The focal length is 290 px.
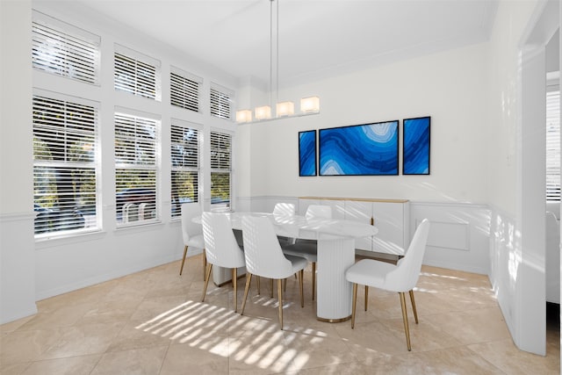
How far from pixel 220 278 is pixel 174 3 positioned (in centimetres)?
306

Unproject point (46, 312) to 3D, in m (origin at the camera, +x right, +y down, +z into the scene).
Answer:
(-2.14, 1.14, 2.69)

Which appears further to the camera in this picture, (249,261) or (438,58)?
(438,58)

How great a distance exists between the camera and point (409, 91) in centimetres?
428

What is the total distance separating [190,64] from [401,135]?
338 centimetres

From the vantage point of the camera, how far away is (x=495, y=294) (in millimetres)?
3057

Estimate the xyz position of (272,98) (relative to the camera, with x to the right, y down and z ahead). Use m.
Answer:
(-0.16, -1.72, 5.71)

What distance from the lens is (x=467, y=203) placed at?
385 cm

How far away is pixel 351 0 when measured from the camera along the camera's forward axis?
3.10 m

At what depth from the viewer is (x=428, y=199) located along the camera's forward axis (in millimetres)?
4145

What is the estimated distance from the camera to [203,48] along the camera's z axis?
4.23 metres

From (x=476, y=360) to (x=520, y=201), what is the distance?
113 cm

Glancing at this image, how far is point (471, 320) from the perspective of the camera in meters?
2.51

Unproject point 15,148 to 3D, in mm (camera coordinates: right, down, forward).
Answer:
(-2318, -337, 2562)

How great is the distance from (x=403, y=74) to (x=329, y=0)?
180cm

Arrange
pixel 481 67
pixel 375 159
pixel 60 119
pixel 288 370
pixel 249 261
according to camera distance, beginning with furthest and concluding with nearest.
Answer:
pixel 375 159
pixel 481 67
pixel 60 119
pixel 249 261
pixel 288 370

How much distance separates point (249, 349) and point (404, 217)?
2818 millimetres

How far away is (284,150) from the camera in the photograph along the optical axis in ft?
18.2

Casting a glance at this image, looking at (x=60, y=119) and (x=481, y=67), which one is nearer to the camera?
(x=60, y=119)

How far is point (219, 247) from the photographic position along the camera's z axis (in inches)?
108

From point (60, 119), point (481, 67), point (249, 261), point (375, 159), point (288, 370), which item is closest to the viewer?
point (288, 370)

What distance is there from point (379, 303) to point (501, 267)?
3.83 feet
